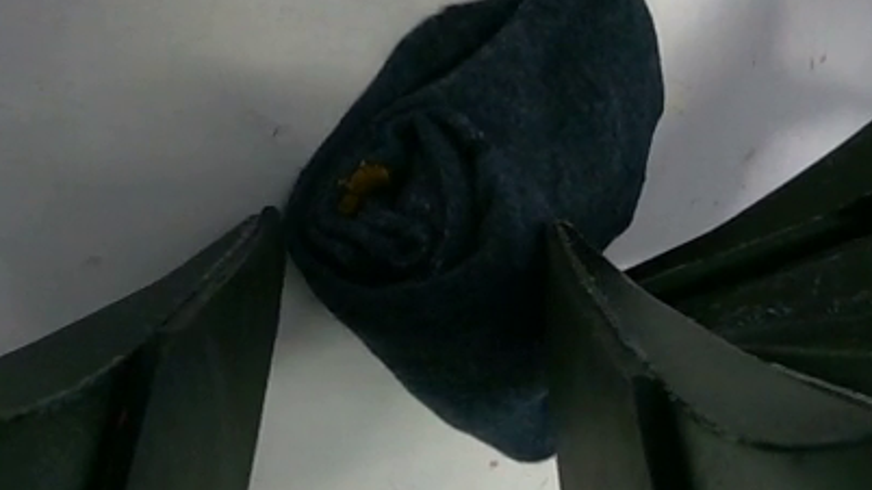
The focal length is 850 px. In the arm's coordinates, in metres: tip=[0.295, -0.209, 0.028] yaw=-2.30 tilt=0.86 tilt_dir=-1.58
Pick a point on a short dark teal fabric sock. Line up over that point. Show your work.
Short dark teal fabric sock: at (504, 120)
Where the gripper would land: (407, 236)
Error right in the picture ≈ 0.024 m
Error up in the picture ≈ 0.016 m
Picture right, in the arm's axes = (cos(yaw), sin(yaw)) = (cos(-2.30), sin(-2.30)) = (-0.666, -0.746)
Picture up, in the arm's axes = (-sin(yaw), cos(yaw)) = (0.746, -0.666)
Move = error right × picture right + error up × picture up = 0.024 × (-0.666, -0.746) + 0.016 × (0.746, -0.666) = (-0.004, -0.029) m
New position = tip + move = (0.295, -0.209) + (-0.004, -0.029) = (0.291, -0.238) m
Distance to move = √((-0.004)² + (-0.029)²) = 0.029 m
Already lined up (within 0.02 m)? 0.029 ≥ 0.02, so no
